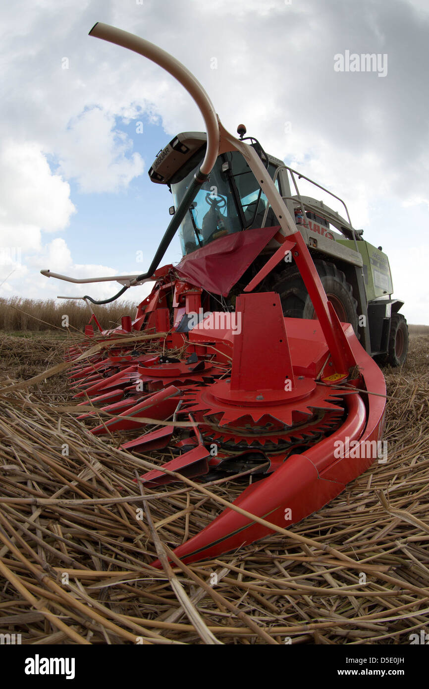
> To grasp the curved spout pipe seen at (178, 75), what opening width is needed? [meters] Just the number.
0.08
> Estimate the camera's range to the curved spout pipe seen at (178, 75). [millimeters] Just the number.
2525
